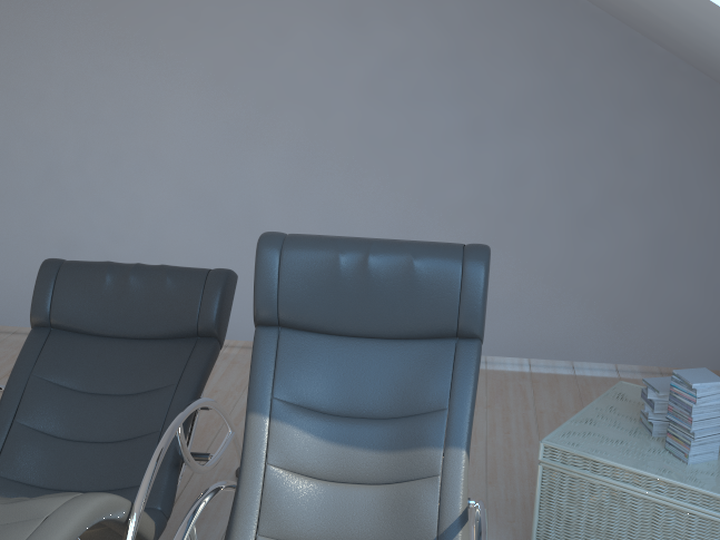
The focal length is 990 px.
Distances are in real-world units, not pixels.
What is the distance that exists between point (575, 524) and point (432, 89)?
8.59 ft

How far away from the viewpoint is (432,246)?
310 cm

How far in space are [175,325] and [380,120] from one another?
6.65 ft

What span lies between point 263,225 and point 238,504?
2831 millimetres

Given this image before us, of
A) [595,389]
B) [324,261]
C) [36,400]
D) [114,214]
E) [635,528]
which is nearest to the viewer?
[324,261]

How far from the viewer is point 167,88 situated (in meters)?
5.43

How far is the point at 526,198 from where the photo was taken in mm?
5343

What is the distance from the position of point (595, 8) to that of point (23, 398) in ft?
11.0

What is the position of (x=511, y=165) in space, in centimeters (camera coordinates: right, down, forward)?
(82, -57, 530)

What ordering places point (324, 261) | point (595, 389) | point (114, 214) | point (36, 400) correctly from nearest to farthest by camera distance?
1. point (324, 261)
2. point (36, 400)
3. point (595, 389)
4. point (114, 214)

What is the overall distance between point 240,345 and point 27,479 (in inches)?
95.7

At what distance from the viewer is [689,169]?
5192 mm

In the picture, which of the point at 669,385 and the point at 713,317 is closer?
the point at 669,385

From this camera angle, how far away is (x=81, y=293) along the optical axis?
383 centimetres

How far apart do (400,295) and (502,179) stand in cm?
243

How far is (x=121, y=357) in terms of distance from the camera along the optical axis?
12.2ft

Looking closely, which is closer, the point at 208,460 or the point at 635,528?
the point at 635,528

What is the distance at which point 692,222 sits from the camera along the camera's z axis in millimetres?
5260

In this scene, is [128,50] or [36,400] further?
[128,50]

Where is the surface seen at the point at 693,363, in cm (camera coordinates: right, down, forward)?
(189, 53, 547)

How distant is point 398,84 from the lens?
17.3 feet

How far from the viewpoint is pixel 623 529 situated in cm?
333

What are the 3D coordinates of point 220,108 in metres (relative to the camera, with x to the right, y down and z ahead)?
(-0.75, -0.87, 5.42)
